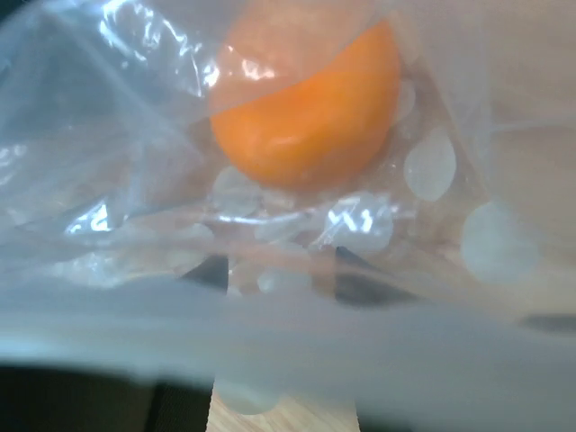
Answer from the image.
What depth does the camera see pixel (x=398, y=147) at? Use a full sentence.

Looking through the camera, pixel (x=398, y=147) is about 16.8 cm away.

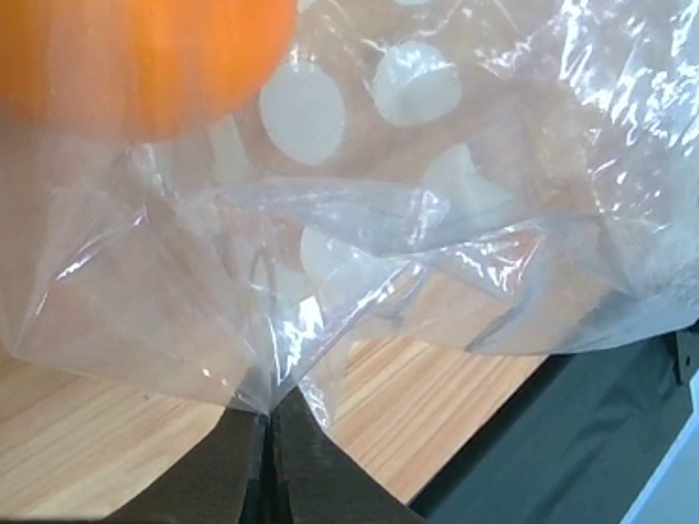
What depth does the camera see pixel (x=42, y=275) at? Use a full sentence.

Looking through the camera, pixel (x=42, y=275) is about 14.0 cm away.

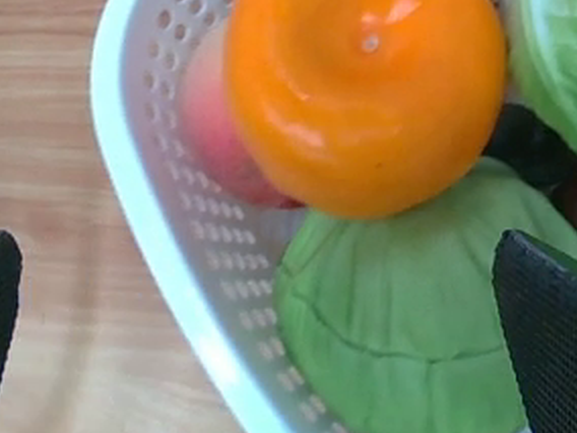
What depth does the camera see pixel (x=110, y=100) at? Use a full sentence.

Looking through the camera, pixel (x=110, y=100) is about 25.8 cm away.

